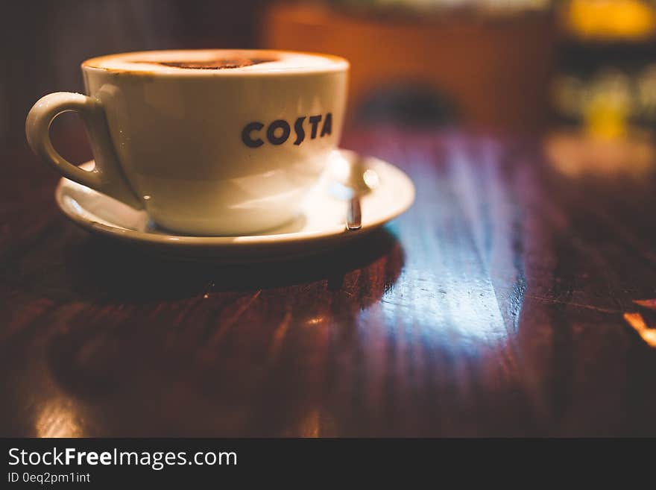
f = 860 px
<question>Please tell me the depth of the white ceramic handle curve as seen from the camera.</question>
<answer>It's 14.5 in away.</answer>
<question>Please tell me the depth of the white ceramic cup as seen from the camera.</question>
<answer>It's 13.7 in away.</answer>
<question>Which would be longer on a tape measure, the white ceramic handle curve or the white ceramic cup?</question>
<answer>The white ceramic cup.</answer>
